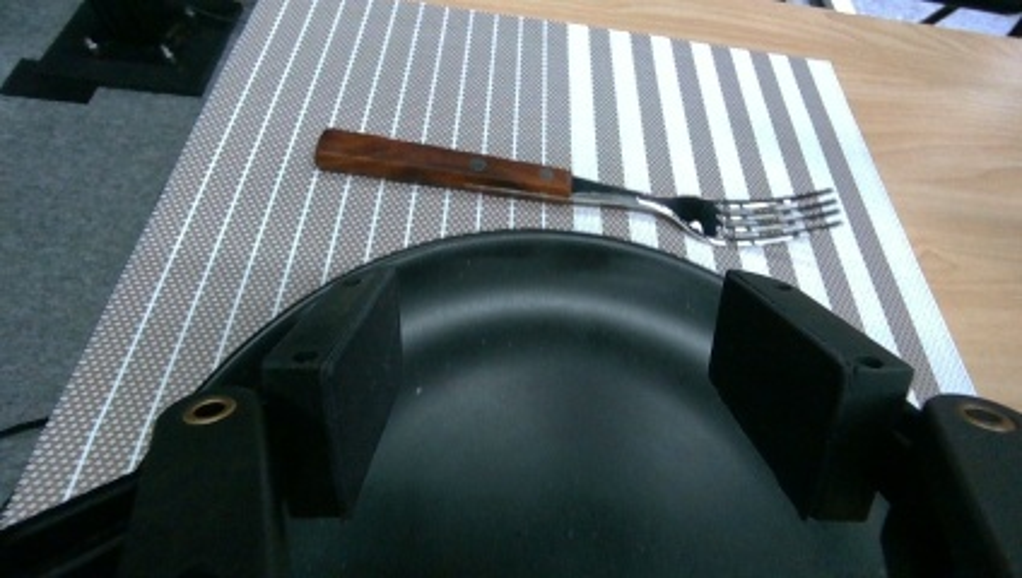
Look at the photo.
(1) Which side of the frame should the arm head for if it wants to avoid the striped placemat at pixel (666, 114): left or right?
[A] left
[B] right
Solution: [A] left
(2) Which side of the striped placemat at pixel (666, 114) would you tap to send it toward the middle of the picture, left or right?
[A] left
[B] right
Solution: [B] right
